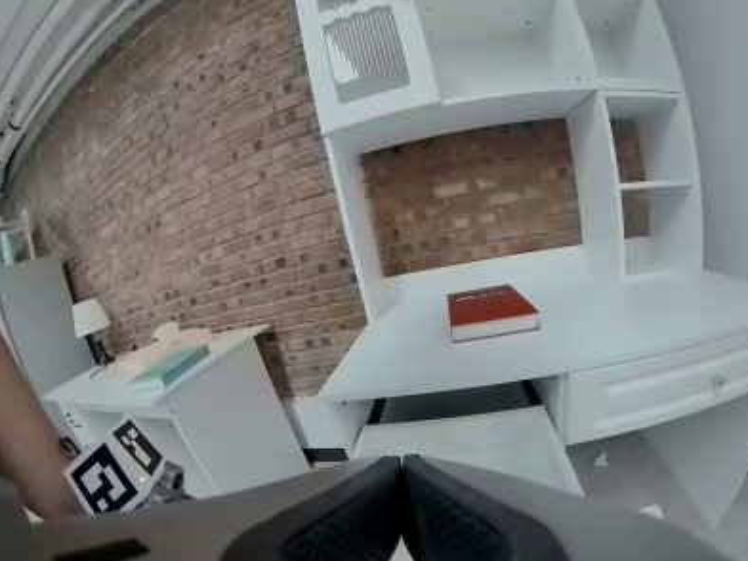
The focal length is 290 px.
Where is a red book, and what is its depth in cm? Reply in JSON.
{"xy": [491, 311], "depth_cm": 58.1}
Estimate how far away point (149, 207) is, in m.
1.086
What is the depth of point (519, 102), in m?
0.610
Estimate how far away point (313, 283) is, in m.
1.109
